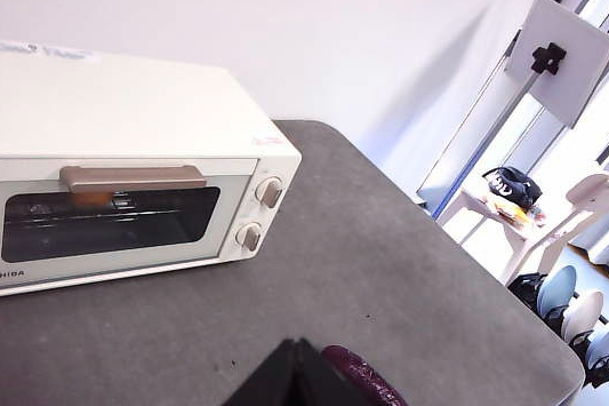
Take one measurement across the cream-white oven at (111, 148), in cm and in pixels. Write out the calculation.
Real span: about 25.6 cm
Endpoints: (111, 55), (111, 278)
Span in the image = 278 - 55 = 223 px
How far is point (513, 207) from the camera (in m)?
2.07
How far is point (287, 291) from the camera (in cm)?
74.7
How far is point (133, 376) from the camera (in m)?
0.55
